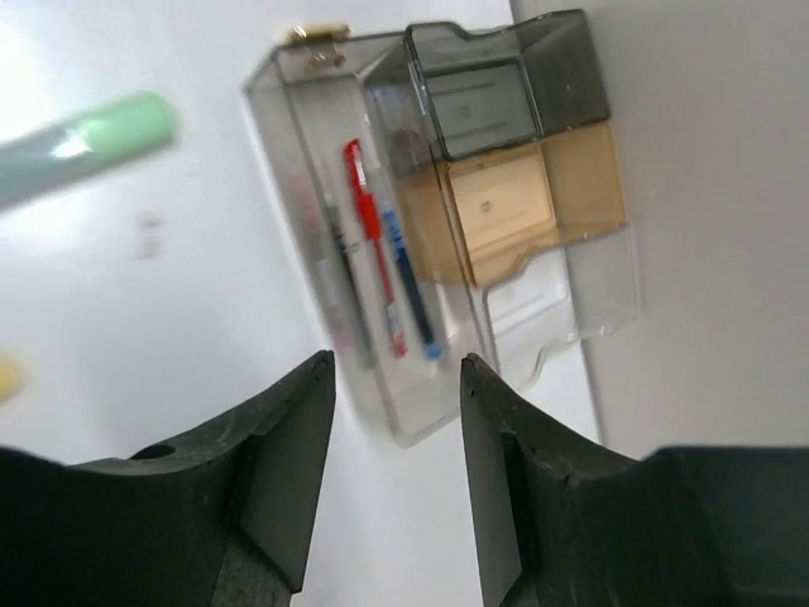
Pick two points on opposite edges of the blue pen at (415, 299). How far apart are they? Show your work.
Real size ≈ 11.8 cm
Opposite edges: (384, 207), (436, 359)
Apparent size = √((436 − 384)² + (359 − 207)²) = 161 px
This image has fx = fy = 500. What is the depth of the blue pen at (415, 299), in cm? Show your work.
Depth = focal length × real size ÷ apparent size = 500 × 11.8 ÷ 161 = 36.6 cm
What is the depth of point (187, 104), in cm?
27.9
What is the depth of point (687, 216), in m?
0.348
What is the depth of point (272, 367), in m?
0.313
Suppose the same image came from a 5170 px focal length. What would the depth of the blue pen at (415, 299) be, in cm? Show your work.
Depth = focal length × real size ÷ apparent size = 5170 × 11.8 ÷ 161 = 378.9 cm
